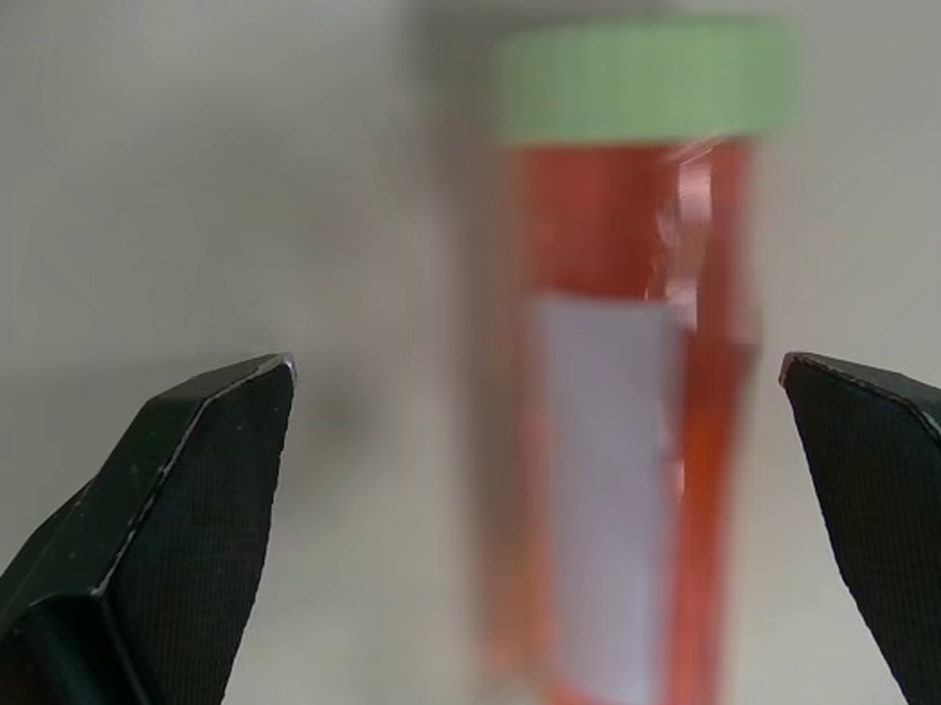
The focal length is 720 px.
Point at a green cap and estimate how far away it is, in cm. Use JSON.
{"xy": [668, 80], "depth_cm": 8.1}
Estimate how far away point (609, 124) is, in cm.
8.2
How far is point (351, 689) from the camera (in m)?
0.118
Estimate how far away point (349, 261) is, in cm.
10.3
